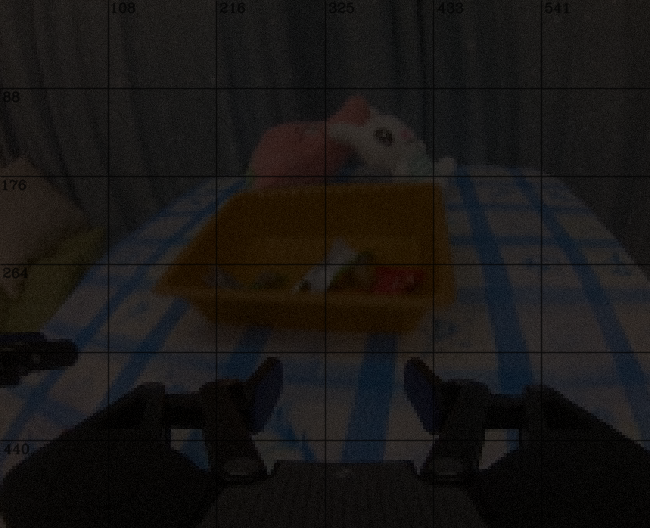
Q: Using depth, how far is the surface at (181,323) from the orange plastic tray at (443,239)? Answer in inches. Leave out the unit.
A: 11.1
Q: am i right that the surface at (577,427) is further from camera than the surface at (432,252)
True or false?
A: false
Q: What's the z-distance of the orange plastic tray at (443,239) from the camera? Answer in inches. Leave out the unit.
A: 11.9
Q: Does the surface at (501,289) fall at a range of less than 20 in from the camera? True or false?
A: true
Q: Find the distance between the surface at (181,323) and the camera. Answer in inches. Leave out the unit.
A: 14.1
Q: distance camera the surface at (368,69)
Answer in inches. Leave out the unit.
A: 23.8
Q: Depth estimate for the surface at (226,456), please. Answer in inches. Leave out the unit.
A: 2.3
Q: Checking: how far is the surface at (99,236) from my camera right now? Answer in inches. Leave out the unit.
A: 34.9
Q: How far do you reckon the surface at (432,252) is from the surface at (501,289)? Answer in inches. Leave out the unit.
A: 3.5
